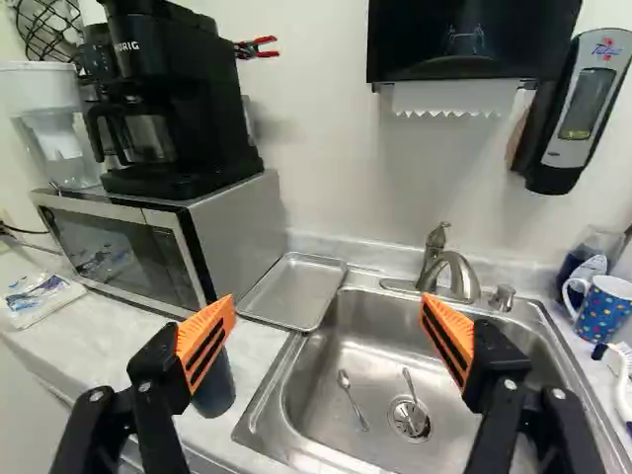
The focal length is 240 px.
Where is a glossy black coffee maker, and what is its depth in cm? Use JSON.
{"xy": [165, 114], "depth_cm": 50.0}
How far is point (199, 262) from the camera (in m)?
0.487
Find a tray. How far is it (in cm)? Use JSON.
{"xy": [292, 296], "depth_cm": 69.0}
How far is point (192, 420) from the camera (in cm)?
41.4
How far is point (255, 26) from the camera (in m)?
0.606
